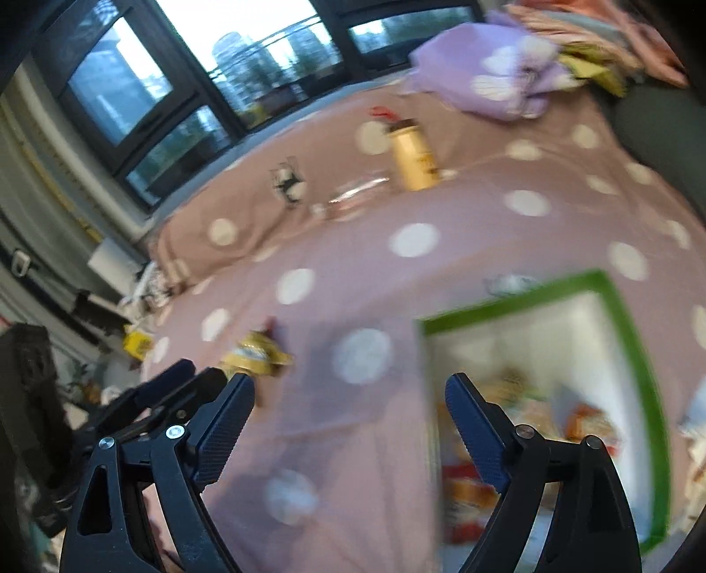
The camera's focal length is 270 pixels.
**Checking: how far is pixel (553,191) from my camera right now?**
Roughly 34cm.

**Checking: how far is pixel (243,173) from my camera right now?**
Roughly 51cm.

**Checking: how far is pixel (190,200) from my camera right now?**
Roughly 55cm.

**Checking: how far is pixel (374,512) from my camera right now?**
Roughly 21cm.

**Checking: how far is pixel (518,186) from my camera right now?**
Roughly 37cm.

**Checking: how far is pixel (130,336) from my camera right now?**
Roughly 78cm.

